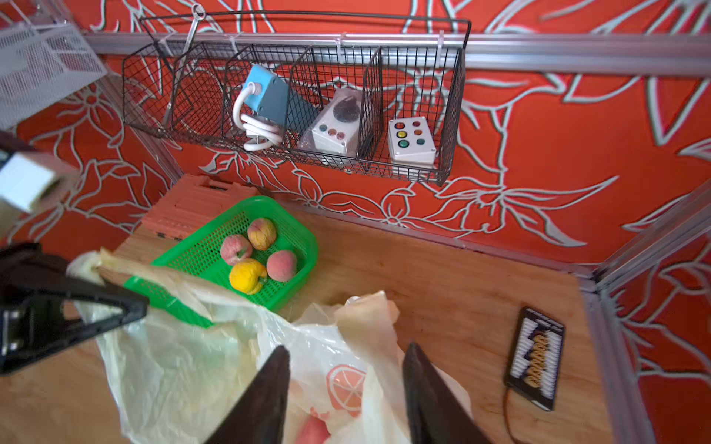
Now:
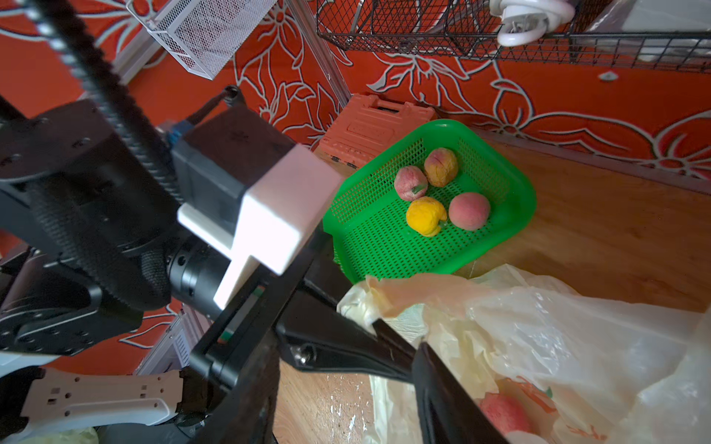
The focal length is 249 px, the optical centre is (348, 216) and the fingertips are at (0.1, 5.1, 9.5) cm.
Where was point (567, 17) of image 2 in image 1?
[279, 140]
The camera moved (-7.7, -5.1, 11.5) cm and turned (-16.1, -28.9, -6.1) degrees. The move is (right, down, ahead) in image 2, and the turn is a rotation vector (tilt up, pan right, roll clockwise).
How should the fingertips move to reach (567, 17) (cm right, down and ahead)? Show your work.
Match in image 1: (279, 140)
Lens distortion: small
Corrected for the turn = (279, 140) rotated by (16.1, 28.9, 6.1) degrees = (421, 52)
Parallax in x = 421 - 567 = -146 px
Pixels from centre = 421 - 348 = 73 px
Depth = (focal length * move right - pixels from centre * move ahead) / parallax = (249 * (-7.7) - 73 * 11.5) / (-146) = (-1917.3 - 839.5) / (-146) = -2756.8 / (-146) = 18.9 cm
Right of the camera ~ 16.8 cm
Down from the camera ~ -14.1 cm
Offset = (right, down, depth) - fingertips = (16.8, -14.1, 18.9) - (0.1, 5.1, 9.5) = (16.7, -19.2, 9.4) cm
Between the fingers? no
